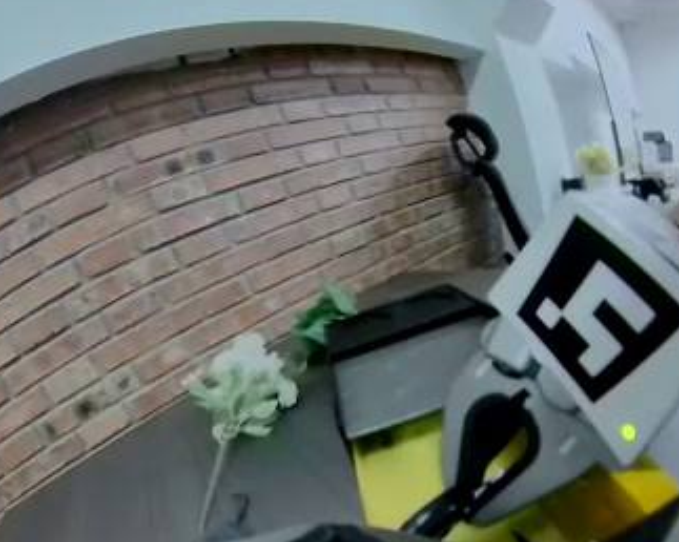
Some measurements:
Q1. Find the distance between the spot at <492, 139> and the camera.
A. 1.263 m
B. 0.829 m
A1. B

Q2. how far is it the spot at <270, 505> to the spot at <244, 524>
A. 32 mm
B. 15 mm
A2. A

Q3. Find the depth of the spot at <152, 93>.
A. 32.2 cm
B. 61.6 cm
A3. B

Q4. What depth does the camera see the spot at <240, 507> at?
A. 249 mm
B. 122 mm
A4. A

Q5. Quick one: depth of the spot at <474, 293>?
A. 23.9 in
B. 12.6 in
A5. A

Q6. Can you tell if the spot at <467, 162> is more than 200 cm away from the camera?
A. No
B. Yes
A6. A

